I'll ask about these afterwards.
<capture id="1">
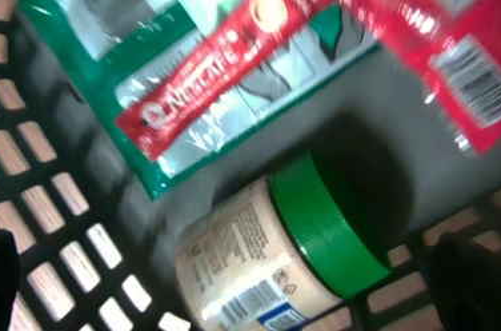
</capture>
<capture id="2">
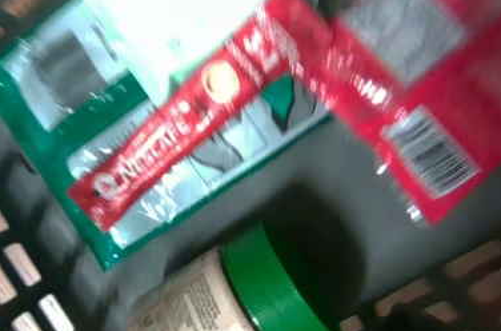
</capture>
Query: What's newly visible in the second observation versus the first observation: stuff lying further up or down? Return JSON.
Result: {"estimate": "up"}
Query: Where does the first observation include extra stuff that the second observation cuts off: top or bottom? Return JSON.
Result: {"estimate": "bottom"}
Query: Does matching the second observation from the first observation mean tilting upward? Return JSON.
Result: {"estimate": "yes"}
